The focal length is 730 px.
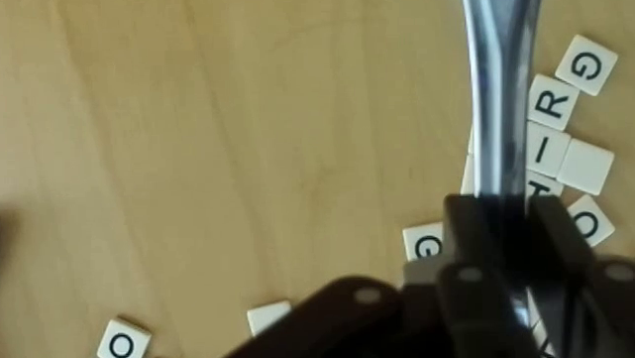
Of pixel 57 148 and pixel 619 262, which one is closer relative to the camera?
pixel 619 262

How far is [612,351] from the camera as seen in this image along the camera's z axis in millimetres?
110

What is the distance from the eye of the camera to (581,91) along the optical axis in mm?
286

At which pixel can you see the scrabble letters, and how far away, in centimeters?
[587, 165], 28.7 centimeters

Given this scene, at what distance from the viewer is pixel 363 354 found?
0.113m

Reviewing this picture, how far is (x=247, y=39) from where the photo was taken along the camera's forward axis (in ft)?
1.011

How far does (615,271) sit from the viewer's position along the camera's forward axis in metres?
0.126

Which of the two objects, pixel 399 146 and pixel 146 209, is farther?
pixel 146 209

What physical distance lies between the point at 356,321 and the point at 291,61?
206mm

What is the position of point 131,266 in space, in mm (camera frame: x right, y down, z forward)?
(-81, 38, 329)

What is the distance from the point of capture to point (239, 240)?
319 millimetres

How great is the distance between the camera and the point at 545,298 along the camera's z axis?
149mm

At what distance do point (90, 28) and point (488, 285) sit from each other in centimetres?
24.8

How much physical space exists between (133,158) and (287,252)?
0.079 metres

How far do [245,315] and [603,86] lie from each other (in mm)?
180

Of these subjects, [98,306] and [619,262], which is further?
[98,306]

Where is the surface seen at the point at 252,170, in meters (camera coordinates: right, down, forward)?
(-0.028, -0.004, 0.314)

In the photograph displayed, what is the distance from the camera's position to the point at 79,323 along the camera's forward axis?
0.336 metres
